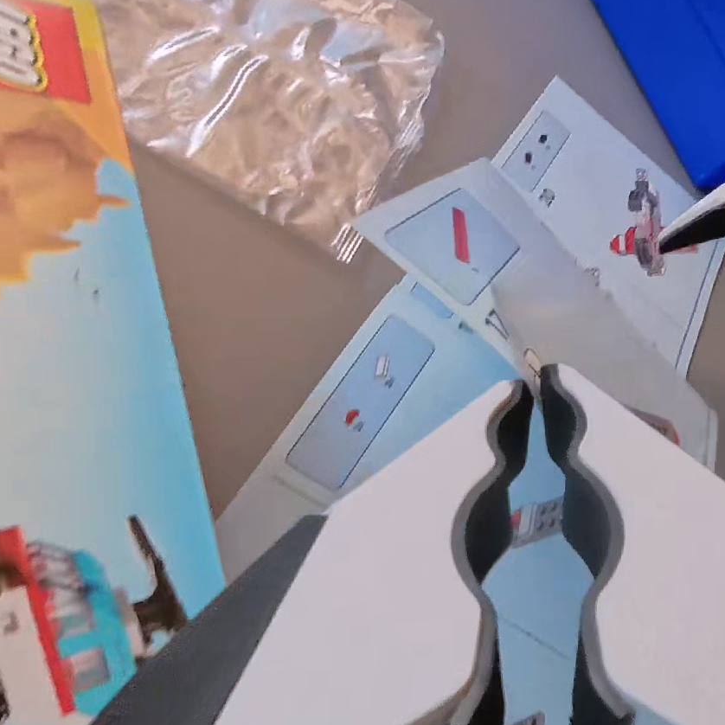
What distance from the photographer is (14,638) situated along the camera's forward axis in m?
0.14

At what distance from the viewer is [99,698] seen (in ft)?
0.44

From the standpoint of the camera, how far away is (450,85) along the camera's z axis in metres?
0.33

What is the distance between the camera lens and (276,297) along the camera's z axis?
0.25 metres

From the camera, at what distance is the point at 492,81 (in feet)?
1.14

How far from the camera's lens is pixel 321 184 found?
0.28 m

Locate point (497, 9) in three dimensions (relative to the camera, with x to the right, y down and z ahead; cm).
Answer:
(7.5, -17.8, 37.7)

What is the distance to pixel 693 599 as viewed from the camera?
7.2 centimetres

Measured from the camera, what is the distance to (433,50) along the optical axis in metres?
0.33

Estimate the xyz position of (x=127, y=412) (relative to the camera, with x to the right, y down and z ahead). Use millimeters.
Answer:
(-46, 12, 165)

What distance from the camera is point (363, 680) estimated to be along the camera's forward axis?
0.07 m
